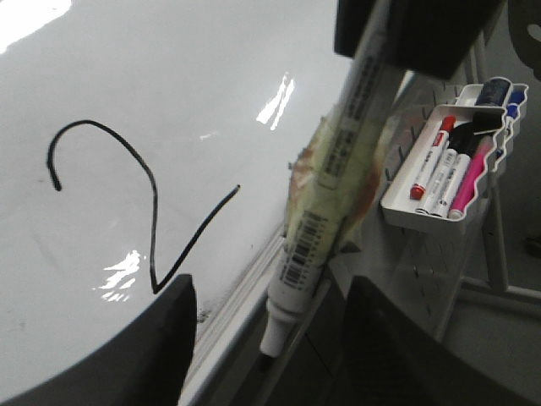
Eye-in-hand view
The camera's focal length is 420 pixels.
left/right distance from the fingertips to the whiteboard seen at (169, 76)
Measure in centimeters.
Laterally, the whiteboard seen at (169, 76) lies away from the gripper tips by 6.2 cm to the left.

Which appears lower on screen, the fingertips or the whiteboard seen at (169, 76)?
In the image, the fingertips appear lower than the whiteboard seen at (169, 76).

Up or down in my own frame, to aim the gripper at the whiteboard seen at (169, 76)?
To aim directly at the whiteboard seen at (169, 76), the end effector must shift, in its own frame, up.

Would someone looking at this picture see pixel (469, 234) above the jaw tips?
Yes.

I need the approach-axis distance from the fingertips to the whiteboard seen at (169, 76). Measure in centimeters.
In the gripper's forward direction, the gap from the tips to the whiteboard seen at (169, 76) measures 17.9 cm.

